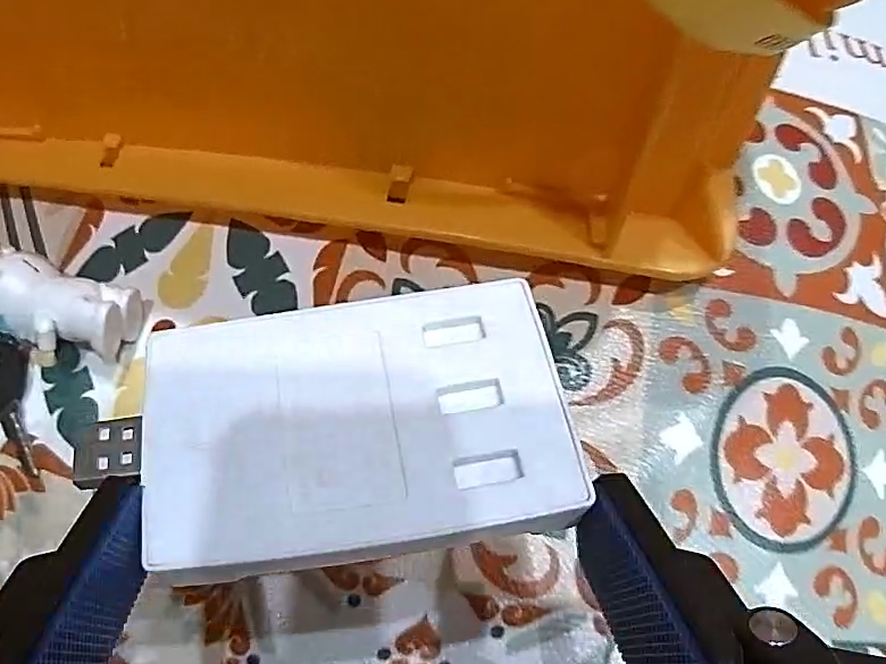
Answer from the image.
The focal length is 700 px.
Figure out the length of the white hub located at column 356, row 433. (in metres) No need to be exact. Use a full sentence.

The length of the white hub located at column 356, row 433 is about 0.07 m.

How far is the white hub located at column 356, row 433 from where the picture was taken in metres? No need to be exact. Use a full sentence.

Measured from the camera, the white hub located at column 356, row 433 is 0.11 m away.

